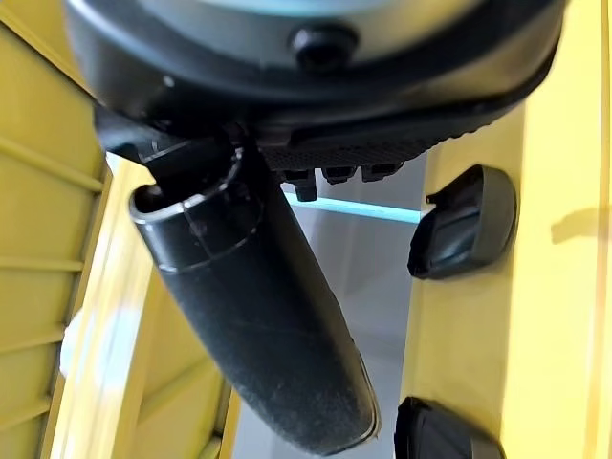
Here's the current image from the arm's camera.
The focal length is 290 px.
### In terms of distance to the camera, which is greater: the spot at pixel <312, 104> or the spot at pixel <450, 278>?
the spot at pixel <450, 278>

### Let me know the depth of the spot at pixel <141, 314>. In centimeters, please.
approximately 23.6 cm

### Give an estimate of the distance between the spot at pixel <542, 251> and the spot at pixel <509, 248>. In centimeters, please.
approximately 5.1 cm

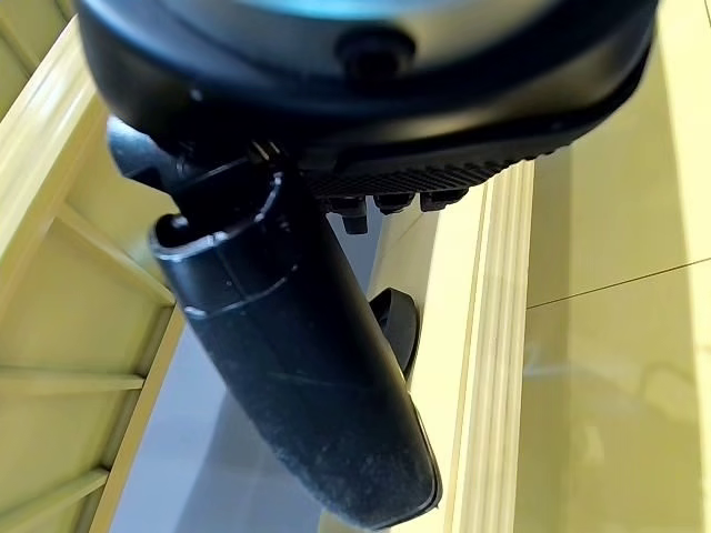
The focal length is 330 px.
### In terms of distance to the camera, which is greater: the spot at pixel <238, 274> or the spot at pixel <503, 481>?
the spot at pixel <503, 481>

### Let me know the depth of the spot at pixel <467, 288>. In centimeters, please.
approximately 32.9 cm

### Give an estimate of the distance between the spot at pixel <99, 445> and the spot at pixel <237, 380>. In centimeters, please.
approximately 61.6 cm

